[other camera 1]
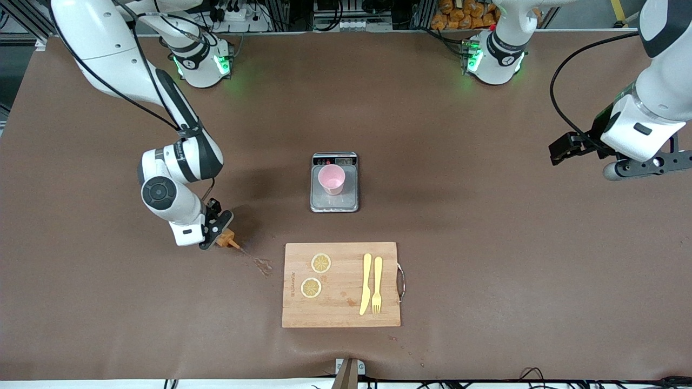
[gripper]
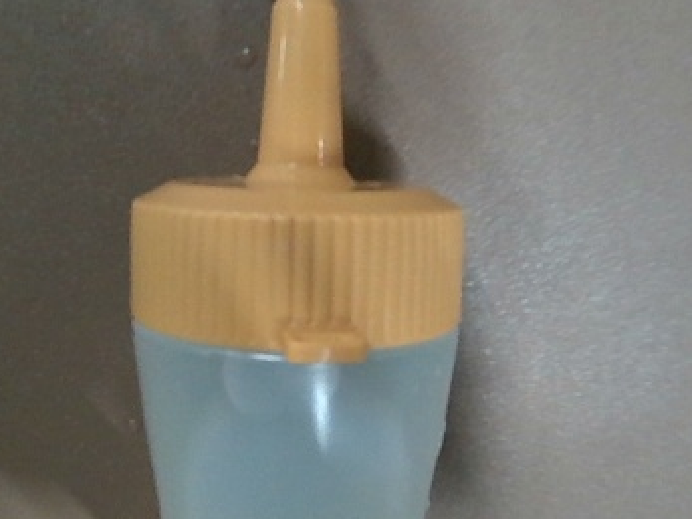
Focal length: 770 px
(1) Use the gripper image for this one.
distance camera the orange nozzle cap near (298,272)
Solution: 113 millimetres.
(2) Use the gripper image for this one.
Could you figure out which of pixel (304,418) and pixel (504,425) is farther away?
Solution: Pixel (504,425).
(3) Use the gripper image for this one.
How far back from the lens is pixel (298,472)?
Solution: 121 millimetres.
